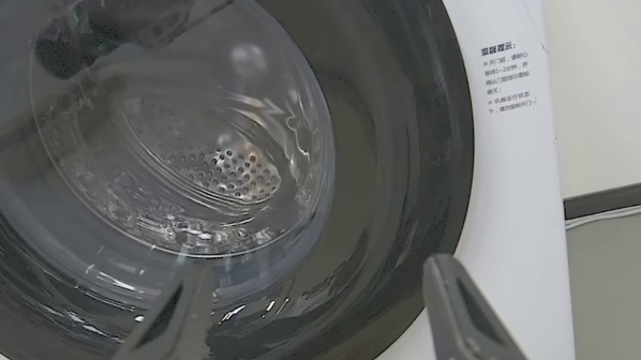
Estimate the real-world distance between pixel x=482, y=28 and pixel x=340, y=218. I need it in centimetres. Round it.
~16 centimetres
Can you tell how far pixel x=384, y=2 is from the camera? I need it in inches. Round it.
About 12 inches.
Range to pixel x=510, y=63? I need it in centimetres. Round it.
33 centimetres, roughly.
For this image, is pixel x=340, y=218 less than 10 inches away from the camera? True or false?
false
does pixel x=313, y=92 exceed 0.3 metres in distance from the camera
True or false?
true
